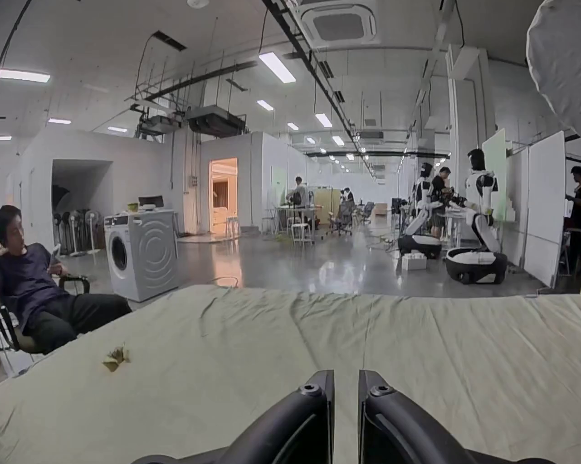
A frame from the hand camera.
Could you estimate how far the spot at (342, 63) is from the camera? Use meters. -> The spot at (342, 63) sits about 5.874 m away.
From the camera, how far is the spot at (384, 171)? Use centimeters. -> Roughly 674.5 cm from the viewpoint.
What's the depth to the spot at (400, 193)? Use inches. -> Looks like 254.0 in.
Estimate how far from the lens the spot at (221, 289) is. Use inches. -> 45.3 in from the camera.
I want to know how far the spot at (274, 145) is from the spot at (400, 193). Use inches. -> About 148.2 in, straight-line.
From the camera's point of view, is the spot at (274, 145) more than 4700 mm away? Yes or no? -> yes
